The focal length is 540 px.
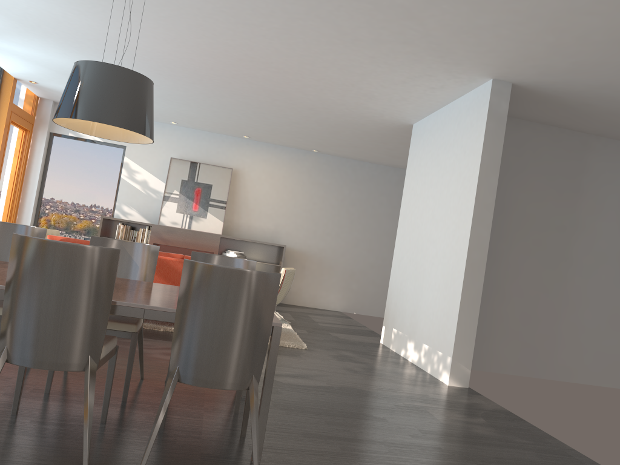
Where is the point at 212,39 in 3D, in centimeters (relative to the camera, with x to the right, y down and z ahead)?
(-103, -198, 566)

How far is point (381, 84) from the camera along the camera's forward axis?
6225 mm

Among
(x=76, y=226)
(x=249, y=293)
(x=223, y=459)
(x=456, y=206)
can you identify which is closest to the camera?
(x=249, y=293)

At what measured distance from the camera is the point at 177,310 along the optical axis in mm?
2560

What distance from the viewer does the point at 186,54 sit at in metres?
6.27

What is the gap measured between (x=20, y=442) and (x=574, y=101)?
583cm

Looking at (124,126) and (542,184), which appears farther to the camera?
(542,184)

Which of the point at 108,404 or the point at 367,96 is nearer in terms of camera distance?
the point at 108,404

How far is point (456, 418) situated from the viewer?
416cm

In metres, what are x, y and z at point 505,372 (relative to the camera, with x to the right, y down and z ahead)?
(2.40, 1.78, 6.59)

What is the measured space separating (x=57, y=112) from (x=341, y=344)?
189 inches

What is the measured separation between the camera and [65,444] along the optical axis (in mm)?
2565

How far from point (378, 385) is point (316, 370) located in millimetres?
602

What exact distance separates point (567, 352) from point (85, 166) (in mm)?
8792

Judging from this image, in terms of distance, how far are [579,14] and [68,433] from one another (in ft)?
14.2

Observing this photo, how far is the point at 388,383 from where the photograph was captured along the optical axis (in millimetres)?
5015

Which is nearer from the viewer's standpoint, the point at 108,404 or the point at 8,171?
the point at 108,404

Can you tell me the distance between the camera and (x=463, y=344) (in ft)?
17.7

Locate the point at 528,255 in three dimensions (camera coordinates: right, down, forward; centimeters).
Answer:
(272, 34, 667)

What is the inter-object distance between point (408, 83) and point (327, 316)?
16.3 ft

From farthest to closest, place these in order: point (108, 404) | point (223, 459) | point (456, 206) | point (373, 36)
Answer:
point (456, 206) > point (373, 36) > point (108, 404) > point (223, 459)

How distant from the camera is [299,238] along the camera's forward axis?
35.8 ft

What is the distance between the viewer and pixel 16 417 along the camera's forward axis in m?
2.80
